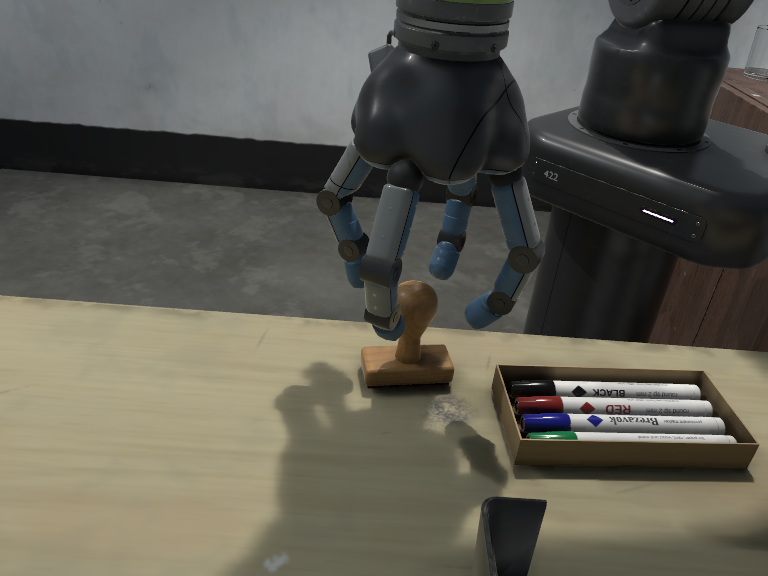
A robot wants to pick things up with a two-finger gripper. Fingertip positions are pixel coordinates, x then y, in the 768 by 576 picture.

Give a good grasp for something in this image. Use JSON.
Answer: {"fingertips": [[481, 386], [532, 396]]}

